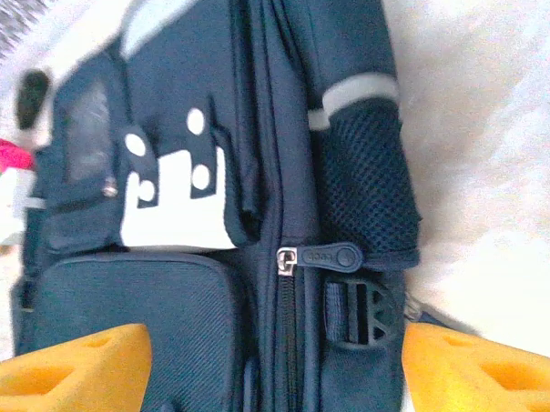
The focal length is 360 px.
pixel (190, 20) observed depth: 22 centimeters
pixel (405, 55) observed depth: 21 centimeters
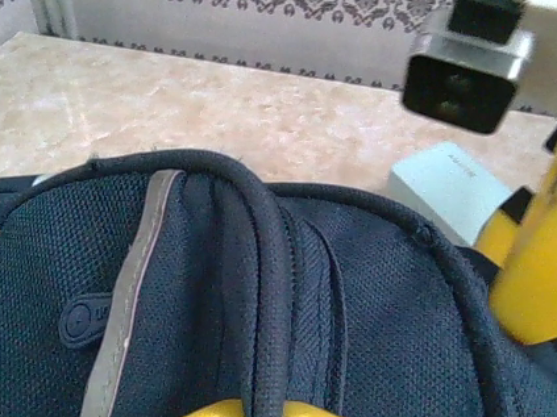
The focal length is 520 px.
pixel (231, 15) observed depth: 66 centimeters
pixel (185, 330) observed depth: 12 centimeters
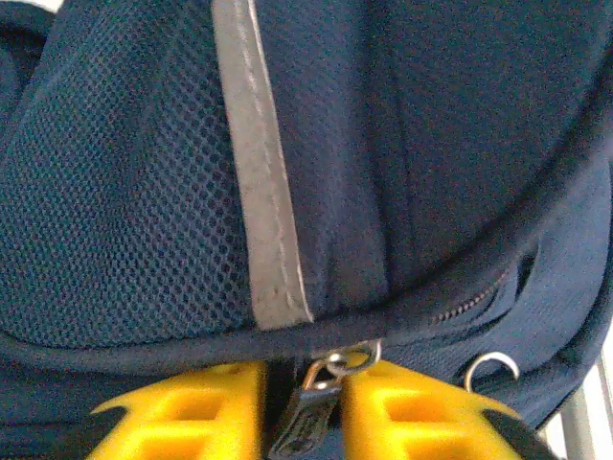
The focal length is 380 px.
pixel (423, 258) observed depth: 7 centimeters
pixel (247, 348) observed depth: 7 centimeters
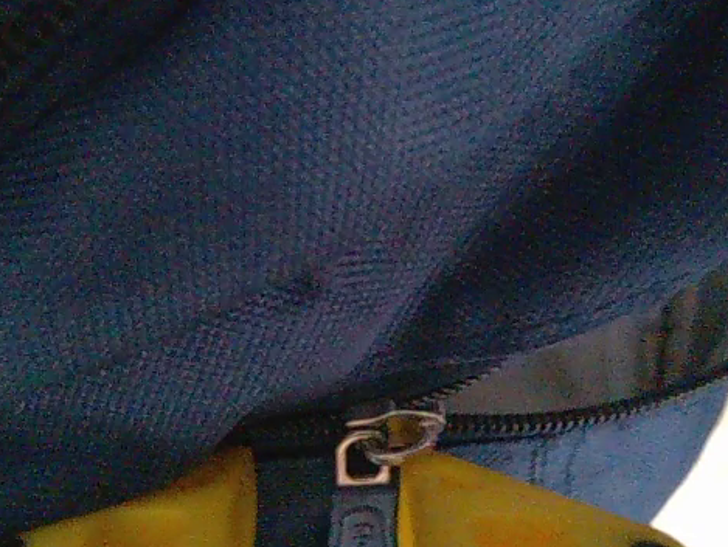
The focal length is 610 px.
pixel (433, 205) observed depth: 7 centimeters
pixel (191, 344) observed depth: 6 centimeters
